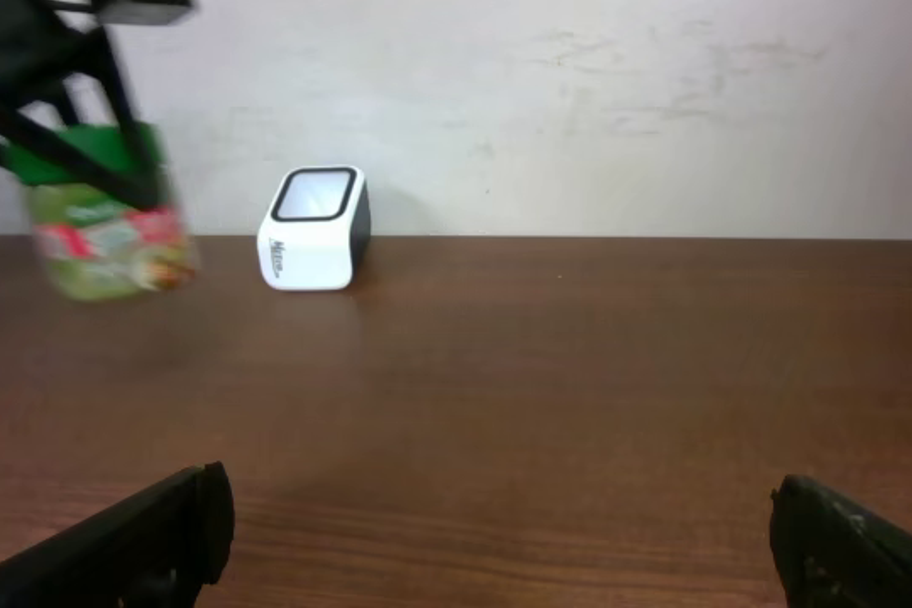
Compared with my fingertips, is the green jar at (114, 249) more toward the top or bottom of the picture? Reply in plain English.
The green jar at (114, 249) is nearer the top of the picture than the fingertips.

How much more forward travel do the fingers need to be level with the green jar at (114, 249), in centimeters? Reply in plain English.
In the gripper's forward direction, the gap from the tips to the green jar at (114, 249) measures 18.1 cm.

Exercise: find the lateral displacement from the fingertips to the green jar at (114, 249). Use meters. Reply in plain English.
The left-right offset of the green jar at (114, 249) with respect to the end effector is 0.185 m to the left.

